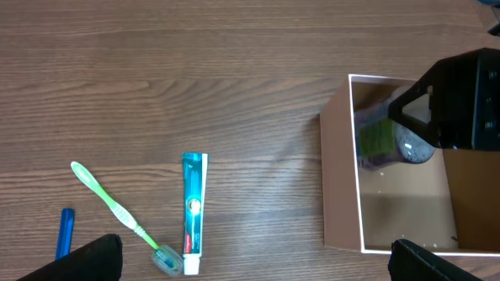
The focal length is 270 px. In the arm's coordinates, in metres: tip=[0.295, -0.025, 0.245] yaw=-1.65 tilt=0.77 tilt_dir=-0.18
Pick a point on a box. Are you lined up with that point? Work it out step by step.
Box: at (446, 202)
Going straight down, the gripper lands at: (235, 240)
Offset right in the picture: about 0.290 m
Offset up in the picture: about 0.052 m
Picture right, in the arm's axes = (cos(yaw), sin(yaw)) = (cos(-1.65), sin(-1.65)) = (-0.079, -0.997)
Picture up, in the arm's axes = (-sin(yaw), cos(yaw)) = (0.997, -0.079)
Move = offset right * picture right + offset up * picture up = 0.290 * (-0.079, -0.997) + 0.052 * (0.997, -0.079) = (0.029, -0.293) m
Target = tip + move = (0.295, -0.025) + (0.029, -0.293) = (0.324, -0.318) m
Distance to move = sqrt(0.029^2 + (-0.293)^2) = 0.294 m
Lined up (within 0.02 m)? 0.294 >= 0.02, so no
